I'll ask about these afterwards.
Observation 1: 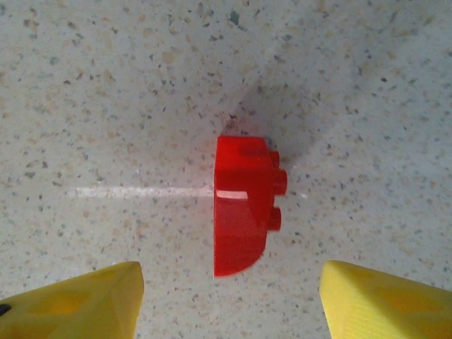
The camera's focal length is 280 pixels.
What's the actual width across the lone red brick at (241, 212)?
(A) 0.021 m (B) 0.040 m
A
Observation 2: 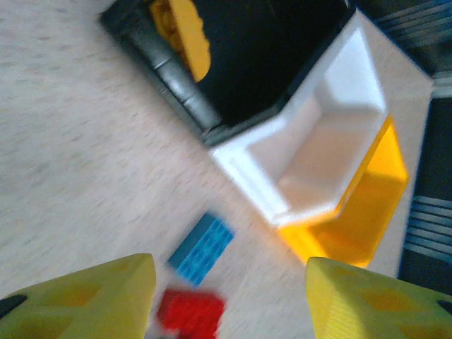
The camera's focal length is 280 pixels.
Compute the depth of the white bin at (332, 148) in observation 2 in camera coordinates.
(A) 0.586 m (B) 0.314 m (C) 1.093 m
B
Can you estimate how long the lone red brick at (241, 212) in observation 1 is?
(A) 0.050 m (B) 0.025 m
A
